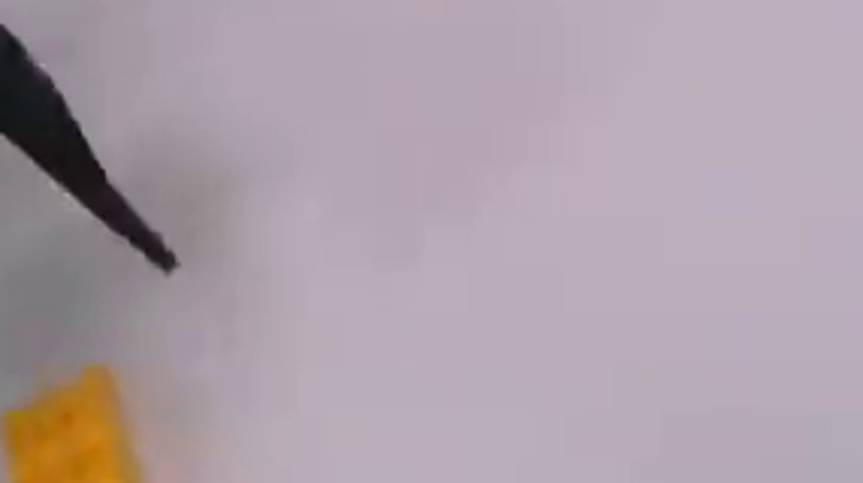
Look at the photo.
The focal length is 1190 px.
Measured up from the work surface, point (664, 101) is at 0 millimeters.
